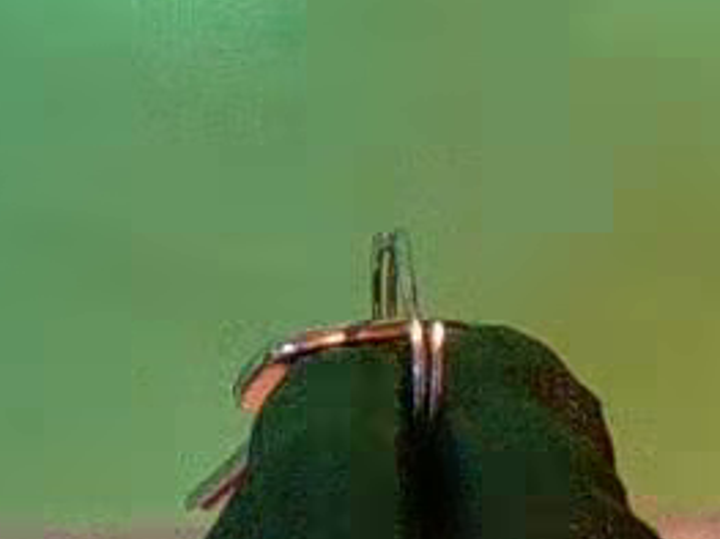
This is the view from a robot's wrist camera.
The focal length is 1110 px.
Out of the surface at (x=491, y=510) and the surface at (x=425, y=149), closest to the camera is the surface at (x=491, y=510).
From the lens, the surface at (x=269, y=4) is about 226 mm away.
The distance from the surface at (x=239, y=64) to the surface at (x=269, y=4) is 16 mm.
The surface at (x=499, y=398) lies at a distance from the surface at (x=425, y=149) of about 171 mm.
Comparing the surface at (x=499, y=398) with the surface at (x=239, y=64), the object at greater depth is the surface at (x=239, y=64).
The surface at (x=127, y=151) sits 249 mm from the camera.
